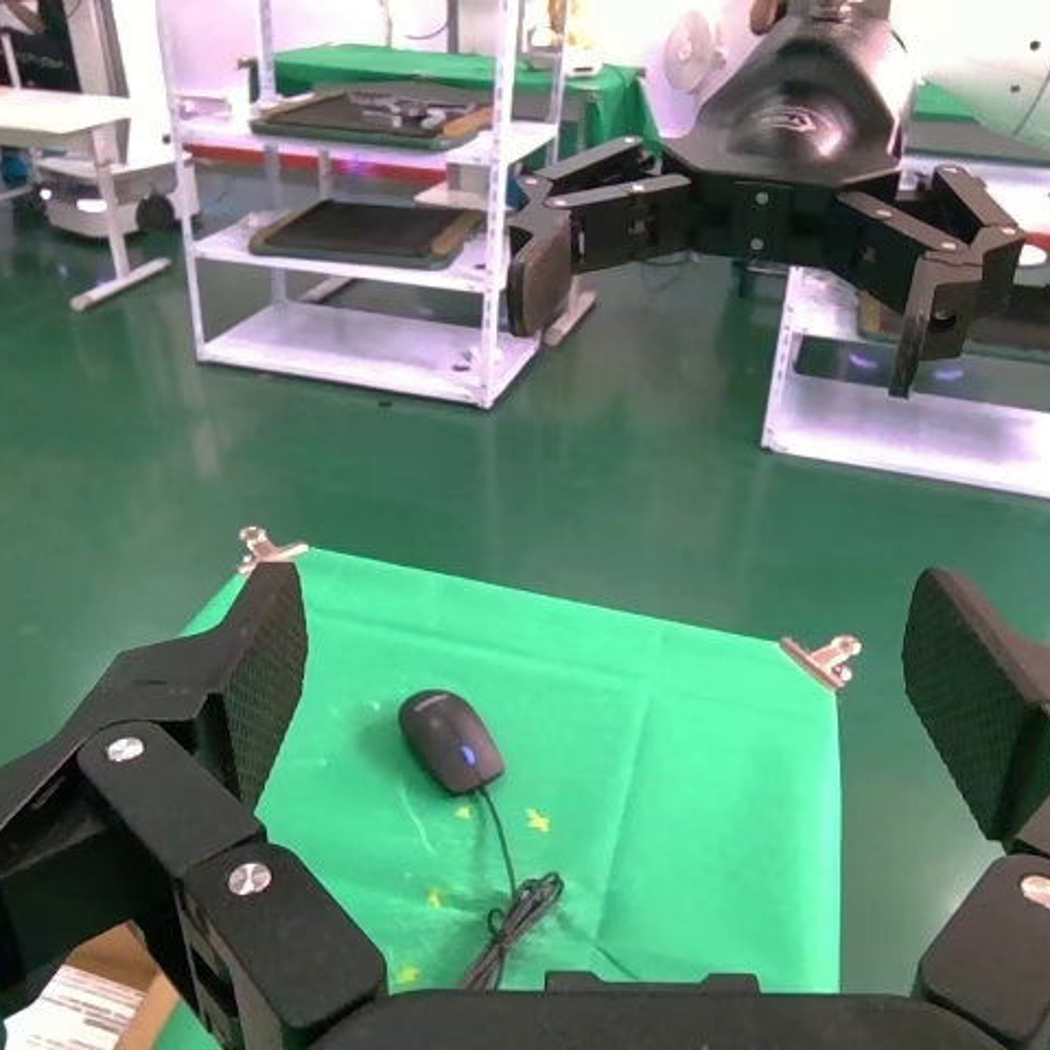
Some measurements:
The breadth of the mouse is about 0.056 m.
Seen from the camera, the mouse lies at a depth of 0.728 m.
